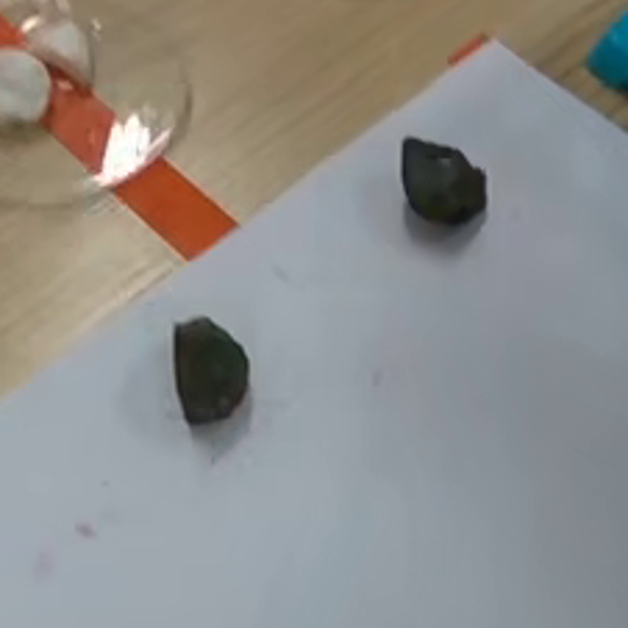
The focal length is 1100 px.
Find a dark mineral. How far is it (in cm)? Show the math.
Location: (207, 359)
Edges: (211, 323), (211, 420)
Span in the image = 420 - 323 = 97 px
True span ~ 2.5 cm
Distance = focal length * true span / span in the image = 1100 * 2.5 / 97 = 28.4 cm
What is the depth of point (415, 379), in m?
0.294
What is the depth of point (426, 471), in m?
0.280
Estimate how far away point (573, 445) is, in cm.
28.4
